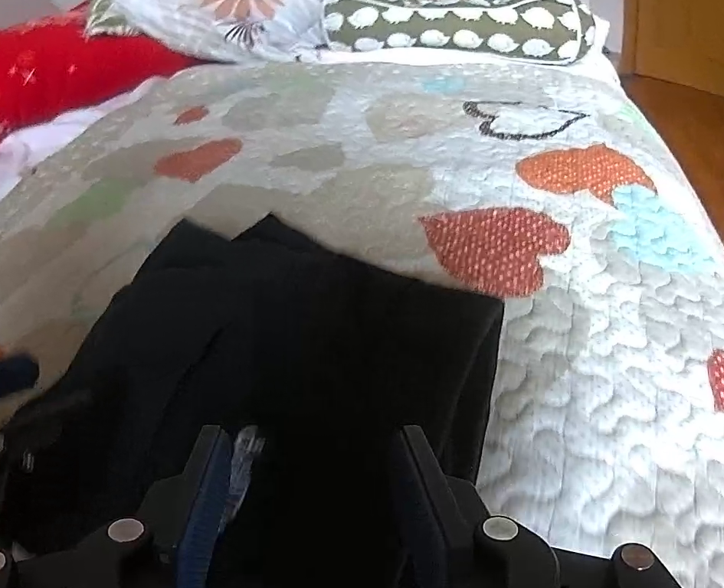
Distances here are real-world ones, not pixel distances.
point [241, 8]–point [298, 492] distance: 78 centimeters
depth to point [520, 471]: 17 centimeters
range to point [367, 256]: 29 centimeters
farther of point [410, 525] and point [300, 285]: Point [300, 285]
